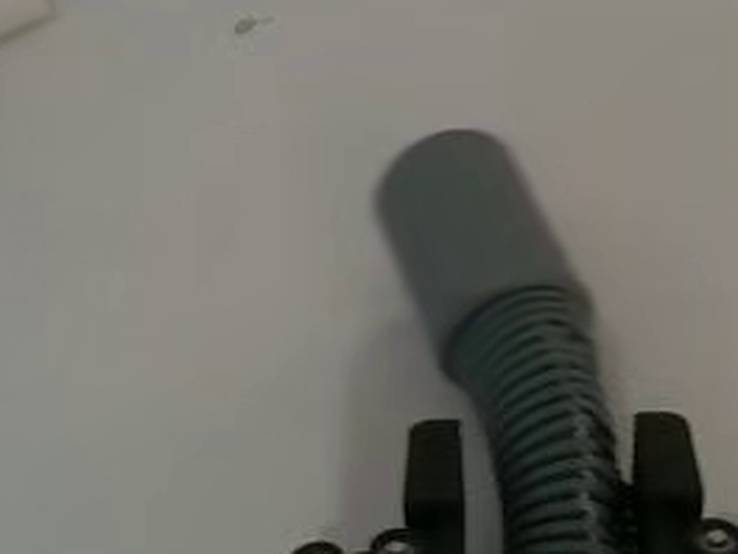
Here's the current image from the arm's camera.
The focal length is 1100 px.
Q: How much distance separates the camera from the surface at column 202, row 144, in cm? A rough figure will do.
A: Somewhere near 22 centimetres.
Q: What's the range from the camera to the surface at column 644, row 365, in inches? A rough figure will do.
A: Looks like 7 inches.
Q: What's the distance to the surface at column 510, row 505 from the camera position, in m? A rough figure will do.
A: Looks like 0.16 metres.
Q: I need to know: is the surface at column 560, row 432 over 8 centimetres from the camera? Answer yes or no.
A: Yes.
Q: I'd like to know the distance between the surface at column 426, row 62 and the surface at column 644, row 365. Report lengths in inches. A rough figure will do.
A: 3 inches
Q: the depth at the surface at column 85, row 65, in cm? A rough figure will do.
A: Somewhere near 24 centimetres.
